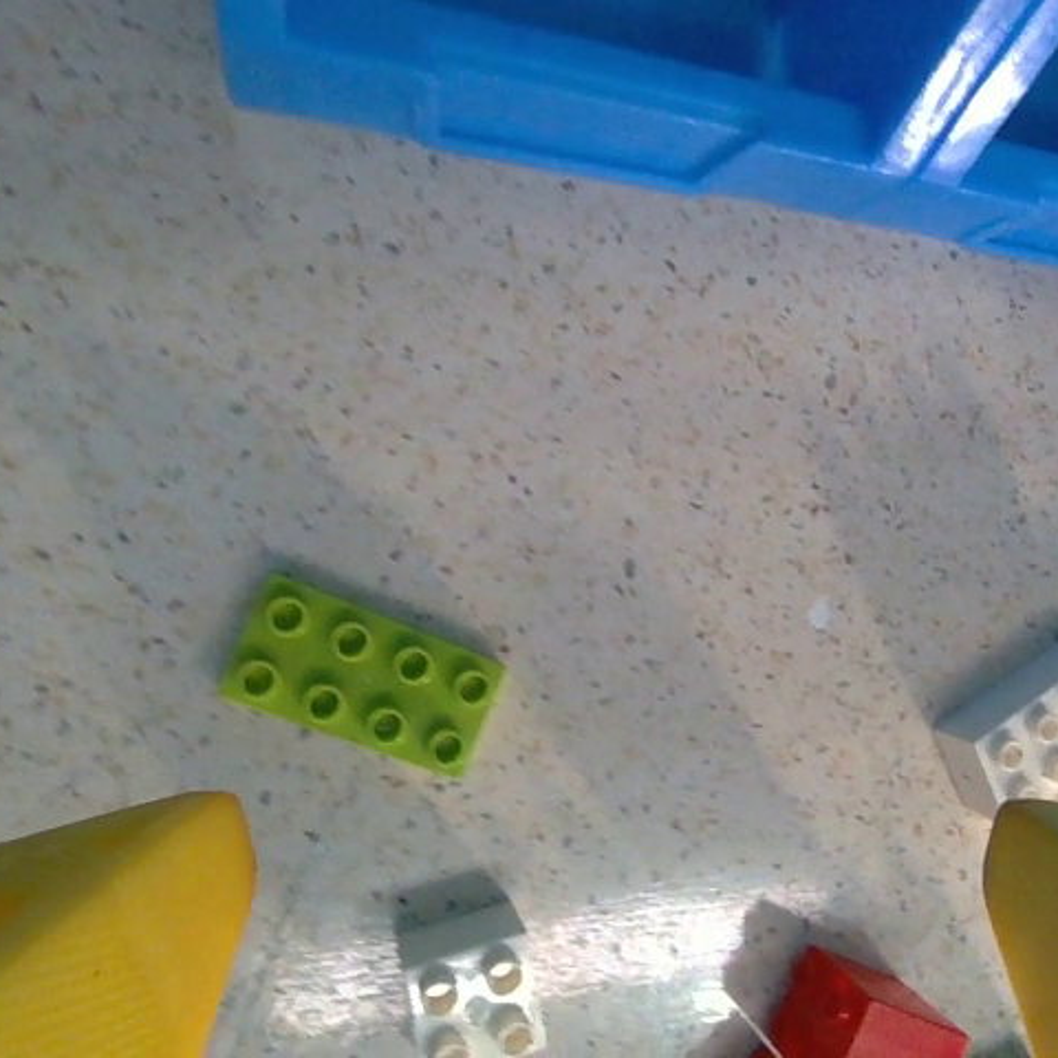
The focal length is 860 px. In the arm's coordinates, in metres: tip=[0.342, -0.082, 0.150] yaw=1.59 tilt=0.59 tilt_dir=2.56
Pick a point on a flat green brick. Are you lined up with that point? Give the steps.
Flat green brick: at (362, 675)
Going straight down, the gripper lands at: (438, 666)
Gap right in the picture ≈ -0.018 m
Gap up in the picture ≈ -0.001 m
Picture right, in the arm's axes = (cos(yaw), sin(yaw)) = (cos(1.59), sin(1.59)) = (-0.019, 1.000)
Picture up, in the arm's axes = (-sin(yaw), cos(yaw)) = (-1.000, -0.019)
Move = gap right * picture right + gap up * picture up = -0.018 * (-0.019, 1.000) + (-0.001) * (-1.000, -0.019) = (0.001, -0.018) m
Target = tip + move = (0.342, -0.082) + (0.001, -0.018) = (0.343, -0.100) m
Distance to move = sqrt(0.001^2 + (-0.018)^2) = 0.018 m
Lined up (within 0.02 m)? 0.018 < 0.02, so yes
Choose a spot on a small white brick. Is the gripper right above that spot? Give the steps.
Small white brick: at (468, 970)
Going straight down, the gripper lands at: (438, 666)
Gap right in the picture ≈ 0.006 m
Gap up in the picture ≈ -0.074 m
Picture right, in the arm's axes = (cos(yaw), sin(yaw)) = (cos(1.59), sin(1.59)) = (-0.019, 1.000)
Picture up, in the arm's axes = (-sin(yaw), cos(yaw)) = (-1.000, -0.019)
Move = gap right * picture right + gap up * picture up = 0.006 * (-0.019, 1.000) + (-0.074) * (-1.000, -0.019) = (0.074, 0.007) m
Target = tip + move = (0.342, -0.082) + (0.074, 0.007) = (0.416, -0.075) m
Distance to move = sqrt(0.074^2 + 0.007^2) = 0.074 m
Lined up (within 0.02 m)? 0.074 >= 0.02, so no
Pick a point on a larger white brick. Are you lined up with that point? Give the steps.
Larger white brick: at (1056, 728)
Going straight down, the gripper lands at: (438, 666)
Gap right in the picture ≈ 0.187 m
Gap up in the picture ≈ -0.027 m
Picture right, in the arm's axes = (cos(yaw), sin(yaw)) = (cos(1.59), sin(1.59)) = (-0.019, 1.000)
Picture up, in the arm's axes = (-sin(yaw), cos(yaw)) = (-1.000, -0.019)
Move = gap right * picture right + gap up * picture up = 0.187 * (-0.019, 1.000) + (-0.027) * (-1.000, -0.019) = (0.023, 0.188) m
Target = tip + move = (0.342, -0.082) + (0.023, 0.188) = (0.365, 0.106) m
Distance to move = sqrt(0.023^2 + 0.188^2) = 0.189 m
Lined up (within 0.02 m)? 0.189 >= 0.02, so no
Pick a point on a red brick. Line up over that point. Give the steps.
Red brick: at (851, 1010)
Going straight down, the gripper lands at: (438, 666)
Gap right in the picture ≈ 0.112 m
Gap up in the picture ≈ -0.100 m
Picture right, in the arm's axes = (cos(yaw), sin(yaw)) = (cos(1.59), sin(1.59)) = (-0.019, 1.000)
Picture up, in the arm's axes = (-sin(yaw), cos(yaw)) = (-1.000, -0.019)
Move = gap right * picture right + gap up * picture up = 0.112 * (-0.019, 1.000) + (-0.100) * (-1.000, -0.019) = (0.098, 0.114) m
Target = tip + move = (0.342, -0.082) + (0.098, 0.114) = (0.440, 0.032) m
Distance to move = sqrt(0.098^2 + 0.114^2) = 0.150 m
Lined up before the move (within 0.02 m)? 0.150 >= 0.02, so no
